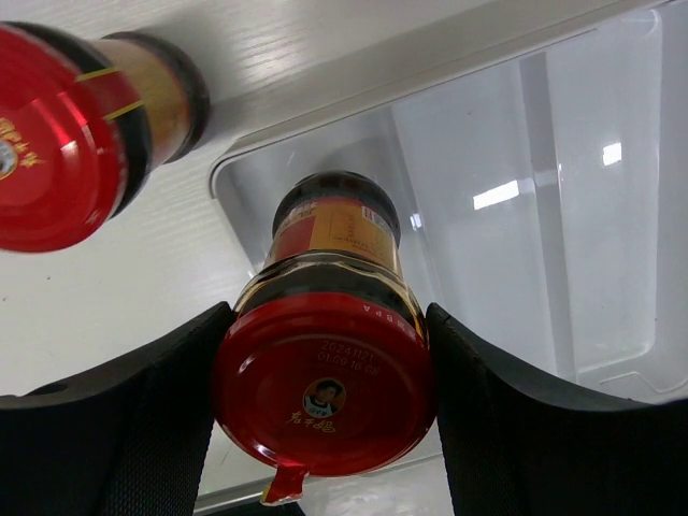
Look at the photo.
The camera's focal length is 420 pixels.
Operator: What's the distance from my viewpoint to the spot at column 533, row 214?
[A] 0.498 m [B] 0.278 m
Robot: [B] 0.278 m
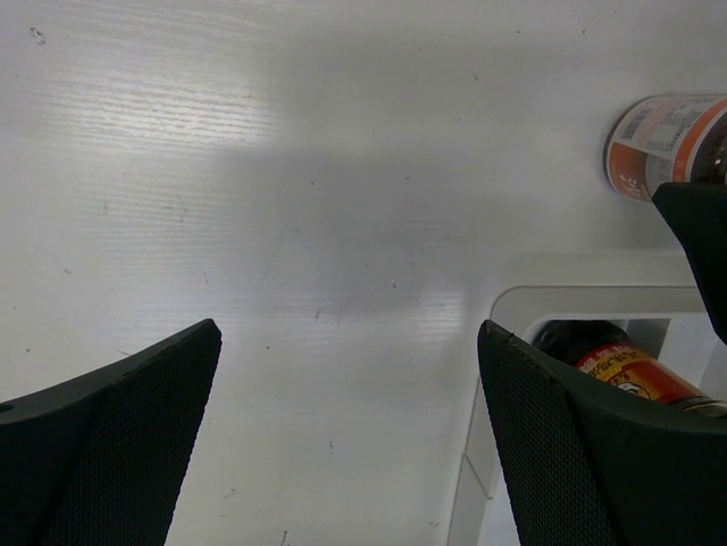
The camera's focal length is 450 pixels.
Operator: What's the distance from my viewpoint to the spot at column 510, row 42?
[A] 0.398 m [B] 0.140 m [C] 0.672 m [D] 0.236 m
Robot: [D] 0.236 m
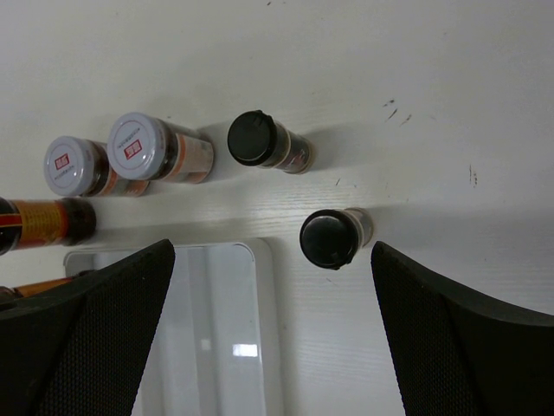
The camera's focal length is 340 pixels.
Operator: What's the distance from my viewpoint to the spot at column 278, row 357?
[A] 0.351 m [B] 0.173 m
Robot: [A] 0.351 m
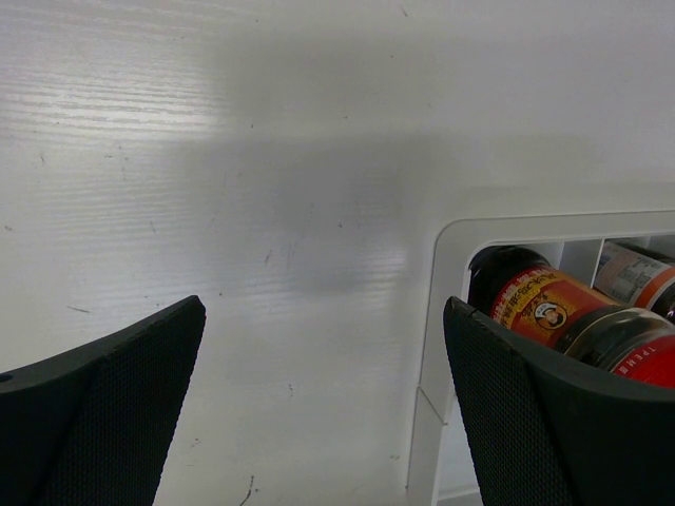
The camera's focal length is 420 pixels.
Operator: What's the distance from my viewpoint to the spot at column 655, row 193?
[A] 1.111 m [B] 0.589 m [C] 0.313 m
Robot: [C] 0.313 m
